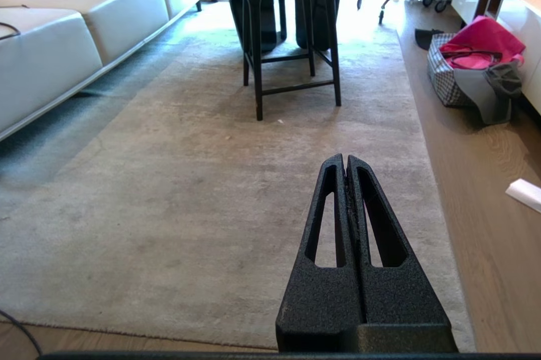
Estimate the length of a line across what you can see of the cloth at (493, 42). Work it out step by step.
Actual size: about 37.6 cm
Opposite edges: (447, 42), (521, 42)
Size in pixels = 521 - 447 = 74 px
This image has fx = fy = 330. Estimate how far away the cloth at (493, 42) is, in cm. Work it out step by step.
Distance = focal length * actual size / size in pixels = 330 * 37.6 / 74 = 167.7 cm
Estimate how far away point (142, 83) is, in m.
1.753
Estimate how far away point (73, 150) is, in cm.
131.2
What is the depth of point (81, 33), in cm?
142.2
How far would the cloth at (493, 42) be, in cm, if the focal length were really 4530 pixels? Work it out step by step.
Distance = focal length * actual size / size in pixels = 4530 * 37.6 / 74 = 2301.7 cm
